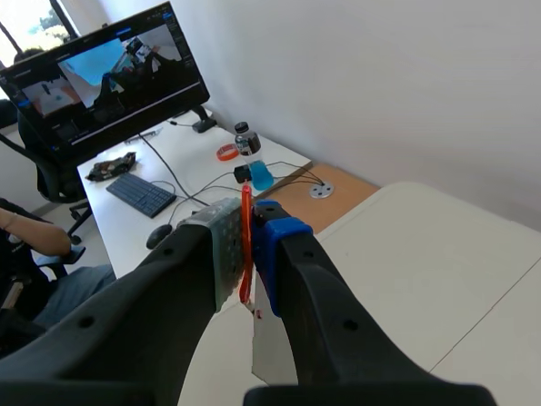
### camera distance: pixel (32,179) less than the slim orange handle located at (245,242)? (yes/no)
no

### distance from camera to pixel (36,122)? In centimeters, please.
About 121.9 centimeters.

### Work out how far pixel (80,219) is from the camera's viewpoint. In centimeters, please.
The depth is 264.4 centimeters.

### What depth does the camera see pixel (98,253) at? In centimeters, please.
The camera is 237.3 centimeters from pixel (98,253).

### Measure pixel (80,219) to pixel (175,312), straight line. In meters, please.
It comes to 2.905 meters.

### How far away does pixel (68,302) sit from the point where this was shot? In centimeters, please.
Maybe 119.7 centimeters.

